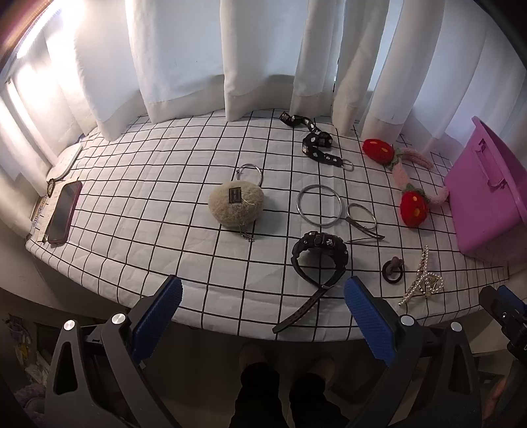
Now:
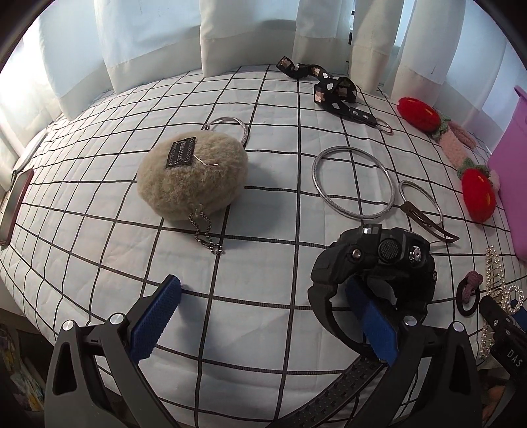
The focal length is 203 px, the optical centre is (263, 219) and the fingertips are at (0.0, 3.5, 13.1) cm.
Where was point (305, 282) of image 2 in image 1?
[290, 254]
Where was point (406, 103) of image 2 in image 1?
[368, 144]
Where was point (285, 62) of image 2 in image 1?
[285, 116]
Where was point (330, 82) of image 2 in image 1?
[313, 136]
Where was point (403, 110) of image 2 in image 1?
[366, 149]
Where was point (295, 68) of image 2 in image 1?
[292, 119]
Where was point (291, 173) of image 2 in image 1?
[285, 202]
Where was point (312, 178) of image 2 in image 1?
[296, 204]
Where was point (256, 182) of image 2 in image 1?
[267, 207]
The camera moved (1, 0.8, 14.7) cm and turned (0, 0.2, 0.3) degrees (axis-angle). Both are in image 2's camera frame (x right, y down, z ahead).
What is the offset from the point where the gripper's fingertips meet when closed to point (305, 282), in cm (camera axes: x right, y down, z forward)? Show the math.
In image 1: (290, 254)
Lens distortion: too large to triangulate
Estimated depth ~ 11.1 cm
Right of the camera ~ 2.4 cm
Down from the camera ~ 3.6 cm
Offset = (right, down, depth) - fingertips = (2.4, 3.6, 11.1) - (0.0, 3.5, 13.1) = (2.4, 0.1, -2.0) cm
Between the fingers? maybe
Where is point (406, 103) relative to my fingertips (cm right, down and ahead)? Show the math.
In image 1: (368, 144)
Lens distortion: too large to triangulate
Estimated depth ~ 18.0 cm
Right of the camera ~ 18.4 cm
Down from the camera ~ -15.1 cm
Offset = (right, down, depth) - fingertips = (18.4, -15.1, 18.0) - (0.0, 3.5, 13.1) = (18.4, -18.6, 4.9) cm
Between the fingers? no
